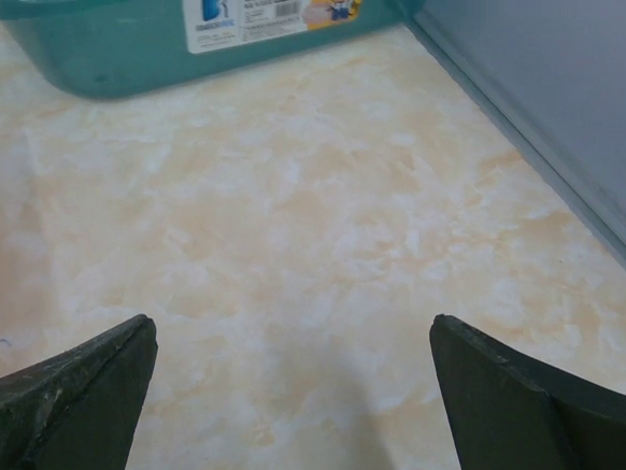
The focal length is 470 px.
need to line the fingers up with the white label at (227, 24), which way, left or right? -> Left.
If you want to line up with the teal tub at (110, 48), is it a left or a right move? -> Left.
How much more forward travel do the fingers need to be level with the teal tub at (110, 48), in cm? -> 18.9 cm.
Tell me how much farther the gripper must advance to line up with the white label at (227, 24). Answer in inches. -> 8.7 in.
